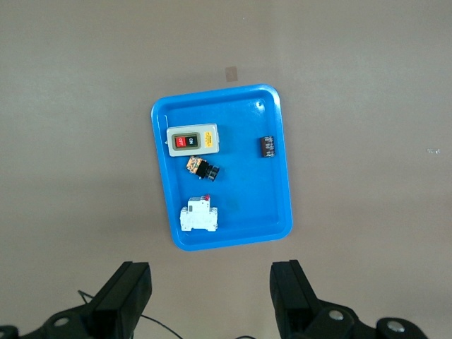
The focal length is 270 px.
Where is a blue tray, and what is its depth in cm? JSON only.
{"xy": [250, 193], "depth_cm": 61.3}
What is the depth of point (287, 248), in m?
0.636
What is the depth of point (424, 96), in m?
0.582
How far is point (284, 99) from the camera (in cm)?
57.9
